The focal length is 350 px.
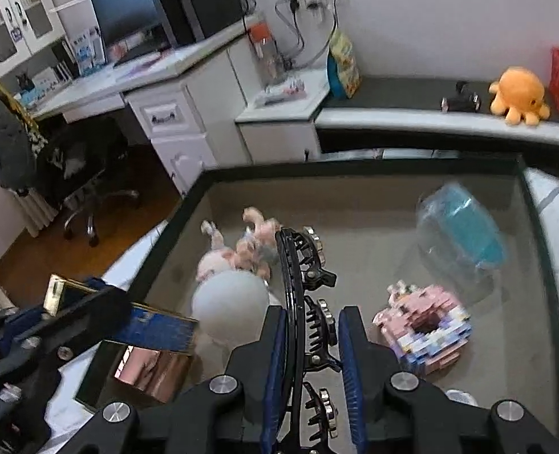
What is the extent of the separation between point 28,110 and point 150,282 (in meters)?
2.01

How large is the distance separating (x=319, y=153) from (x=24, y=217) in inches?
81.26

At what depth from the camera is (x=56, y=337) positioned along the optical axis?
0.339ft

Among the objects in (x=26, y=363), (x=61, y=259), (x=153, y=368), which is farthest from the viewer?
(x=61, y=259)

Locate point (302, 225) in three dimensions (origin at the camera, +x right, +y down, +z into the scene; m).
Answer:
(0.020, -0.002, 0.309)

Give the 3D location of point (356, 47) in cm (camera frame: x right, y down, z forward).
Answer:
(28.0, -68.4, 118.7)

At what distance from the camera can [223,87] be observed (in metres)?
1.14

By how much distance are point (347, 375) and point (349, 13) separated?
132.1cm

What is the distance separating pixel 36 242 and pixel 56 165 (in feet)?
2.83

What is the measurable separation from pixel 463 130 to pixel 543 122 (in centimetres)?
26.7

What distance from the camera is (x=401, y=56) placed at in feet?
3.71

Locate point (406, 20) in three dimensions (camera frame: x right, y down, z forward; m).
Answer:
(0.430, -0.732, 1.025)

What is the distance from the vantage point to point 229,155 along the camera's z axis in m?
1.23

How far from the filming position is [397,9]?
1012mm

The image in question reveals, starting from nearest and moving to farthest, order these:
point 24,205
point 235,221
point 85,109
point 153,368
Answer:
point 153,368, point 235,221, point 85,109, point 24,205

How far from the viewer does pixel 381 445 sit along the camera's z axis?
0.06 meters

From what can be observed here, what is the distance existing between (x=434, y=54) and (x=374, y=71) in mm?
247

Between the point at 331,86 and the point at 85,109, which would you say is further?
the point at 85,109

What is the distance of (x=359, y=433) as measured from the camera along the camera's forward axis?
6.7 cm

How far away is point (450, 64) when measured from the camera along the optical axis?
1063 millimetres

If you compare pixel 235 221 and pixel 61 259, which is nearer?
pixel 235 221

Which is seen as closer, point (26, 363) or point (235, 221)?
point (26, 363)

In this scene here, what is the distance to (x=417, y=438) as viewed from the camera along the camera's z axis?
5.8 cm
